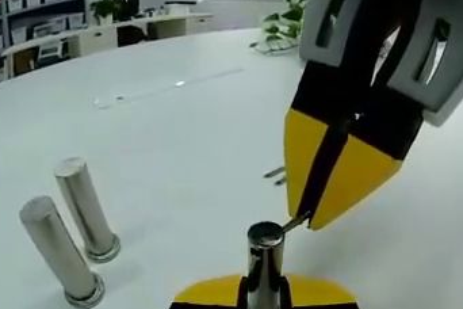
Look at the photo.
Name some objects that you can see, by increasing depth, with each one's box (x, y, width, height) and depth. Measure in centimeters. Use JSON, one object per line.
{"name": "white storage box", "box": [50, 16, 18, 18], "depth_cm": 371.0}
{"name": "white storage box", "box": [68, 12, 17, 18], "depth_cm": 394.0}

